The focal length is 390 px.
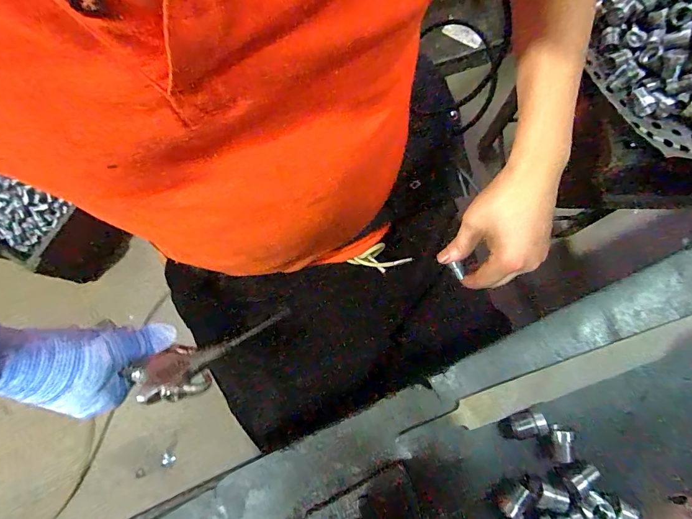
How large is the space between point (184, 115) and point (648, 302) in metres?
0.376

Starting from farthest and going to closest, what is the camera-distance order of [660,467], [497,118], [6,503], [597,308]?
[6,503], [497,118], [597,308], [660,467]

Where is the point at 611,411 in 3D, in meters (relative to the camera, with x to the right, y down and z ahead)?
(0.210, 0.120, 0.294)

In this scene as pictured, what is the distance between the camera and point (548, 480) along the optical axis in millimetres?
275

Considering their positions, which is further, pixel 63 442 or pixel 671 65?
pixel 63 442

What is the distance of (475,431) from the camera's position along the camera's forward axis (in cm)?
29.5

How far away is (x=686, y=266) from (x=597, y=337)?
0.111 m

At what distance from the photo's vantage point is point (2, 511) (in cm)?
82.4

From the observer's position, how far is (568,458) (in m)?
0.275

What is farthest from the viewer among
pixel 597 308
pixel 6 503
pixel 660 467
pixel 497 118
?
pixel 6 503

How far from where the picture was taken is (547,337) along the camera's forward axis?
314 mm

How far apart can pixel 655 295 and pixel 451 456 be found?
0.735 ft

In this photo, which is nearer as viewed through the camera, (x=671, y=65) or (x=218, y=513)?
(x=218, y=513)

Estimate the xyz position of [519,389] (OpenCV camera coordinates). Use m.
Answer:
(0.140, 0.104, 0.304)

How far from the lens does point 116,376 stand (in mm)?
345

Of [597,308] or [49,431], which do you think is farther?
[49,431]

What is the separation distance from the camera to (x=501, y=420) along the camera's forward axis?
11.56 inches

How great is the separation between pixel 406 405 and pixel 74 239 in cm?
86.2

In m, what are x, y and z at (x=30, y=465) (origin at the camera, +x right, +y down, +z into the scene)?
(-0.644, 0.424, 0.858)

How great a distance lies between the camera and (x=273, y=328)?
440 mm

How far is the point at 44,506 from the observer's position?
2.723 ft

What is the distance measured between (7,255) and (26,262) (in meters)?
0.039

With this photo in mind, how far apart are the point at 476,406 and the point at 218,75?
11.08 inches
